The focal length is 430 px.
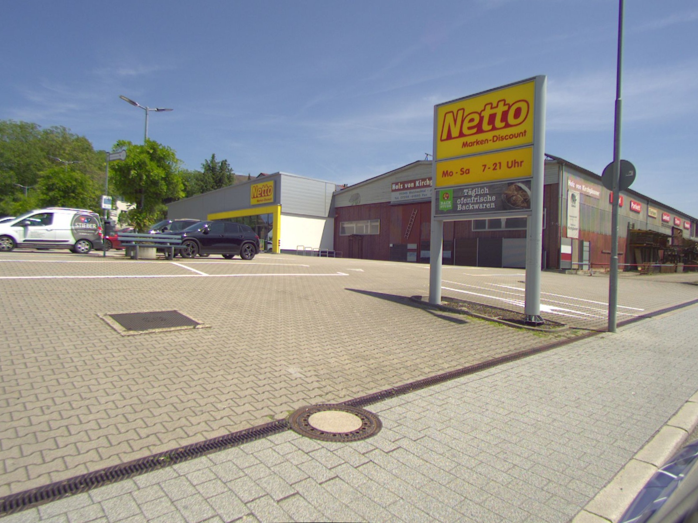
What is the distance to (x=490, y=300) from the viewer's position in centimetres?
1129

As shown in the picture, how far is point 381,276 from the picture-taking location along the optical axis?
47.1 feet

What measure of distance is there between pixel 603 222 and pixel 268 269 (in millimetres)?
28766

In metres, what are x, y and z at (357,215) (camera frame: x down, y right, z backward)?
(-4.04, 0.79, -39.77)

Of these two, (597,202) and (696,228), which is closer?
(597,202)

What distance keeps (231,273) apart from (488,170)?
680 cm

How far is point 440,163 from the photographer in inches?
408

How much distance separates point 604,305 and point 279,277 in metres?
8.82

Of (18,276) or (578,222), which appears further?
(578,222)

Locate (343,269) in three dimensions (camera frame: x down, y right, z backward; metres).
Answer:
(0.28, -0.20, -15.17)

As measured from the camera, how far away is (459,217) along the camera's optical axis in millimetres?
9967

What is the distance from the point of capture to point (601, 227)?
105ft

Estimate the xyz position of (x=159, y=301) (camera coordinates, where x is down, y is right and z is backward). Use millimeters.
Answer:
(678, -3327, -7438)

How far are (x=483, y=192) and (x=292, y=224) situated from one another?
98.6 ft

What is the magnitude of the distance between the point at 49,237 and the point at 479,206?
50.6ft

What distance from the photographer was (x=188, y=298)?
313 inches

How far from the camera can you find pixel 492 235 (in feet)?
99.6

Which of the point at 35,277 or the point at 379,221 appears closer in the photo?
the point at 35,277

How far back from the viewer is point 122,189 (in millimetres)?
14087

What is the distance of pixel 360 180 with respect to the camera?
127ft

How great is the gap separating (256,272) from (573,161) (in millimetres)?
24410

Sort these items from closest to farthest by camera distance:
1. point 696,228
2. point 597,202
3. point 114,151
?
point 114,151 → point 597,202 → point 696,228

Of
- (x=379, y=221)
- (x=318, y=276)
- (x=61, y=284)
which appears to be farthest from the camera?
(x=379, y=221)
